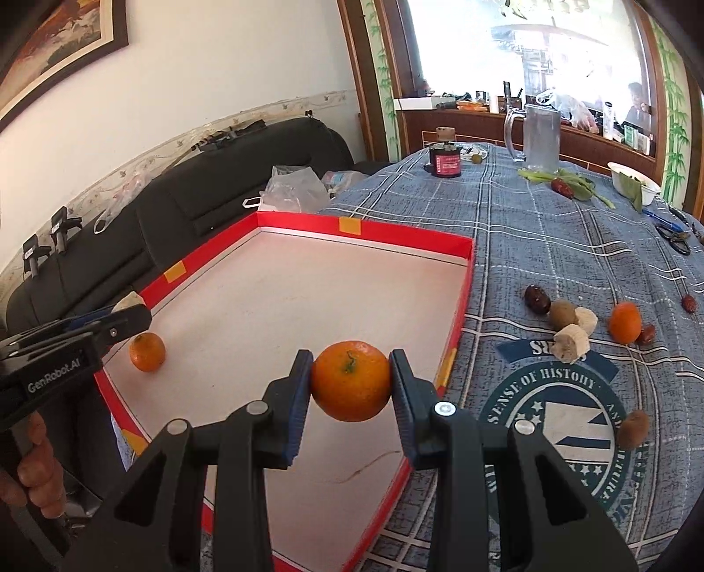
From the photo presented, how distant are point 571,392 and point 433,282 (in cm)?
13.8

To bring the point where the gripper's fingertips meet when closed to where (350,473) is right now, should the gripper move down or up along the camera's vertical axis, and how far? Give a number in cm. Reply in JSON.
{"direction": "down", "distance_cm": 5.2}

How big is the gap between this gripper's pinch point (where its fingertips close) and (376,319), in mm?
65

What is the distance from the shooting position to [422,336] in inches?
6.79

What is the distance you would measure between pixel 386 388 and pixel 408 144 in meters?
1.360

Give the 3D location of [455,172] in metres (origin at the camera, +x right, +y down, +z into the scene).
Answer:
(0.186, -0.205, 0.414)

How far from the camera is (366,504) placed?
0.097 metres

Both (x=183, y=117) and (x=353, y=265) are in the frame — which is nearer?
(x=353, y=265)

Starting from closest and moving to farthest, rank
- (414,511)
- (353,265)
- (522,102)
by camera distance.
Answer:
(414,511), (353,265), (522,102)

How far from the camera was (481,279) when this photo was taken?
21.2 centimetres

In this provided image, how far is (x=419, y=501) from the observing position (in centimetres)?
9.7

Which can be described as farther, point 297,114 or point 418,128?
point 297,114

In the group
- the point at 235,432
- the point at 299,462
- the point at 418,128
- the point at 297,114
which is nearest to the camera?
the point at 235,432

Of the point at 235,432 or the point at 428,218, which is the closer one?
the point at 235,432

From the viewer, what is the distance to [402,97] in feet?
3.410

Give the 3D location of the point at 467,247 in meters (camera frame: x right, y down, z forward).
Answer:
(0.103, -0.037, 0.216)

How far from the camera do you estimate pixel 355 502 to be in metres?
0.098

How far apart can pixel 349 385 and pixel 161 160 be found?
1.250 metres

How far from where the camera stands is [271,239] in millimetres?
302

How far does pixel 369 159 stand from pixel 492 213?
4.418 ft

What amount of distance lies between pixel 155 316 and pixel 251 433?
220mm

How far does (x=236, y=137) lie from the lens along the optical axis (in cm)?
97.7

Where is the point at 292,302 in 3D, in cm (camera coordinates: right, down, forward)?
(-4.4, 0.9, 21.2)

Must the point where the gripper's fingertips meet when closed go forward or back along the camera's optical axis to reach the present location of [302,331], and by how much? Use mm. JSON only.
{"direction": "forward", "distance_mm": 58}

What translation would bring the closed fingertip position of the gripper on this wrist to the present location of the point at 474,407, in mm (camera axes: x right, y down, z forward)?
(70, 29, 1)

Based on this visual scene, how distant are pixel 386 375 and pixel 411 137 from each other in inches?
52.68

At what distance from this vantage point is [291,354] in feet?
0.562
